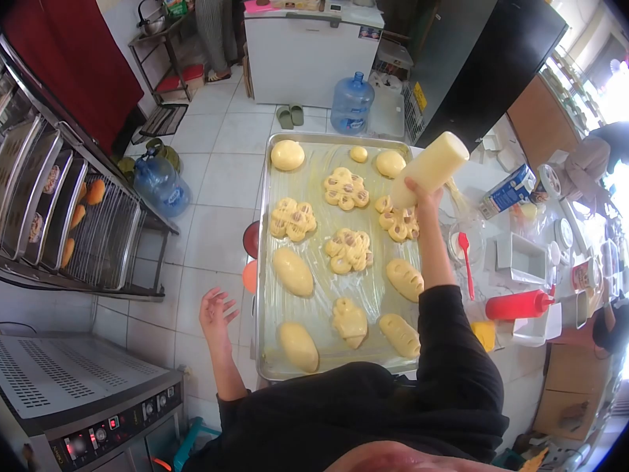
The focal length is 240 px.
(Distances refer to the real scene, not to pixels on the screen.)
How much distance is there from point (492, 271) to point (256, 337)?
2.128 ft

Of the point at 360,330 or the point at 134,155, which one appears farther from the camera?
the point at 134,155

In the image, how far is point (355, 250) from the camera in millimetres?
516

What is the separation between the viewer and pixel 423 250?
18.14 inches

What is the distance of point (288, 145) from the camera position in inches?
22.61

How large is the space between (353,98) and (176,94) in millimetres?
1485

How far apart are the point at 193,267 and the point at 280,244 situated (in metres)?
0.976

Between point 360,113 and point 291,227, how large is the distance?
127.5 cm

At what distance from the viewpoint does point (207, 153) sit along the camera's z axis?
4.788 feet

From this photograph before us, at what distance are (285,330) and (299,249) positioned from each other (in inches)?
7.19

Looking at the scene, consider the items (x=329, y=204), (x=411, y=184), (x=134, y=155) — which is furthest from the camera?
(x=134, y=155)

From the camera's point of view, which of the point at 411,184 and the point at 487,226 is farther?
the point at 487,226

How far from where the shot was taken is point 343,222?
1.854ft

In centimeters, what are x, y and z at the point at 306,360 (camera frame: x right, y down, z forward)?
(-1.6, 25.9, 45.6)

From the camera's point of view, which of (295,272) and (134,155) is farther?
(134,155)

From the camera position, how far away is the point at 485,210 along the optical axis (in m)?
0.584

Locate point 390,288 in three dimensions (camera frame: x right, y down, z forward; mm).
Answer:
(174, 120, 525)

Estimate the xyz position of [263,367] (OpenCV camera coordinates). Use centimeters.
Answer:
(-10.7, 28.3, 45.7)

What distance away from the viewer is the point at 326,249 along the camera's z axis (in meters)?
0.540

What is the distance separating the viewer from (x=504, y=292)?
0.540 m

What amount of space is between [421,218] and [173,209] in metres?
1.314

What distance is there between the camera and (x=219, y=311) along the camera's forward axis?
0.392 meters

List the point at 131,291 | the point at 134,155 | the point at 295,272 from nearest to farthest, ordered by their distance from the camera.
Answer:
the point at 295,272, the point at 131,291, the point at 134,155
